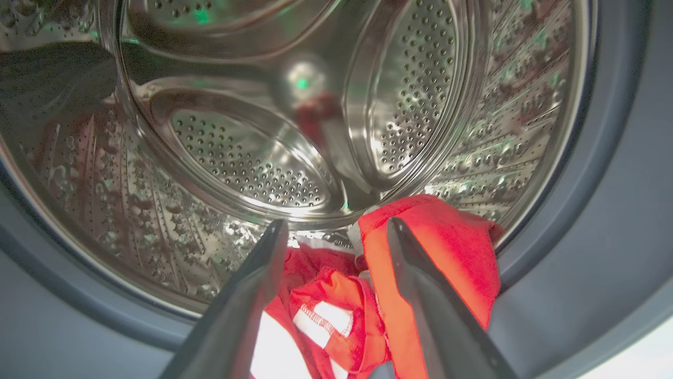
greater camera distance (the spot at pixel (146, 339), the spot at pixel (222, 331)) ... the spot at pixel (146, 339)
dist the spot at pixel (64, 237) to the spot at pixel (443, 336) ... 24.4 centimetres
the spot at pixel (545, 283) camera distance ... 12.3 centimetres
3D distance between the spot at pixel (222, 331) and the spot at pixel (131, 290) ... 19.0 centimetres
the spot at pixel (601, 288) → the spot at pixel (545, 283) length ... 2.3 centimetres
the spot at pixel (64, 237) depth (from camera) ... 17.3 centimetres
